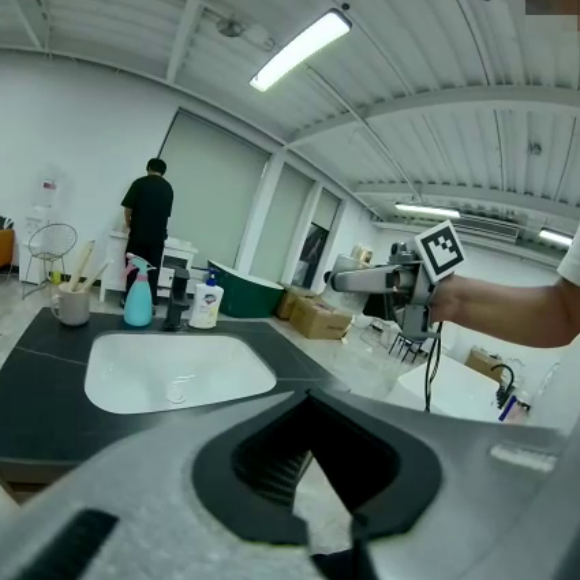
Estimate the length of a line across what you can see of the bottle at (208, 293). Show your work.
Real size ≈ 19.3 cm
Endpoints: (201, 328), (213, 270)
Apparent size = √((213 - 201)² + (328 - 270)²) = 59 px
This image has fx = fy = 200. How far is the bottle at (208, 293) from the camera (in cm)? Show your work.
Depth = focal length × real size / apparent size = 200 × 19.3 / 59 = 65.4 cm
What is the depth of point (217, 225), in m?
3.000
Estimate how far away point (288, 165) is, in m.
3.336
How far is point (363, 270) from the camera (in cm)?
25.0
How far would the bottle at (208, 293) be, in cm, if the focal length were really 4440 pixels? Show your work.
Depth = focal length × real size / apparent size = 4440 × 19.3 / 59 = 1452.4 cm
